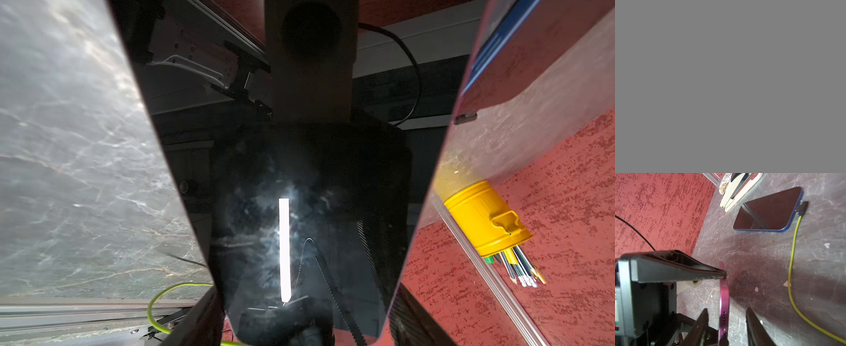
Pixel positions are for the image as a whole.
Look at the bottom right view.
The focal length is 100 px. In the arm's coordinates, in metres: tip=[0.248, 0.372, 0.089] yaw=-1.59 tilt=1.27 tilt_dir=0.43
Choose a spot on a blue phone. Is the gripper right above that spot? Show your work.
Blue phone: pixel (769, 209)
Going straight down, the gripper lands at: (772, 319)
Error right in the picture ≈ 0.046 m (as if seen from straight overhead; perspective puts the point's pixel left of the landing spot)
Error up in the picture ≈ 0.168 m
Picture right, in the arm's axes = (cos(yaw), sin(yaw)) = (cos(-1.59), sin(-1.59)) = (-0.019, -1.000)
Picture up, in the arm's axes = (-sin(yaw), cos(yaw)) = (1.000, -0.019)
Move = error right × picture right + error up × picture up = 0.046 × (-0.019, -1.000) + 0.168 × (1.000, -0.019) = (0.167, -0.049) m
New position = tip + move = (0.248, 0.372) + (0.167, -0.049) = (0.415, 0.323) m
Distance to move = √(0.167² + (-0.049)²) = 0.174 m
Lined up (within 0.02 m)? 0.174 ≥ 0.02, so no
